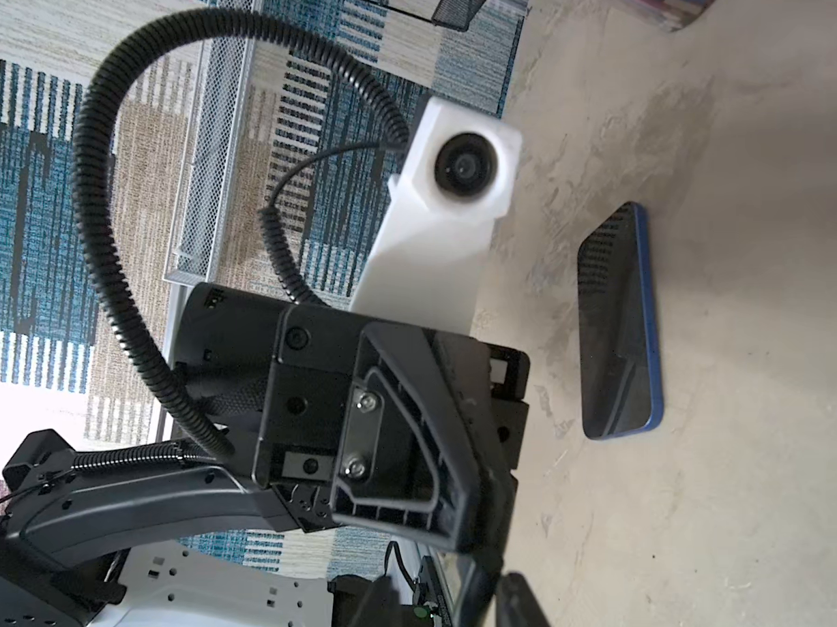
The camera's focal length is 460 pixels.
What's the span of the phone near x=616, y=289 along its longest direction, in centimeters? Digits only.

15.3

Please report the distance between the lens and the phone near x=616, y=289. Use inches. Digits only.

12.8

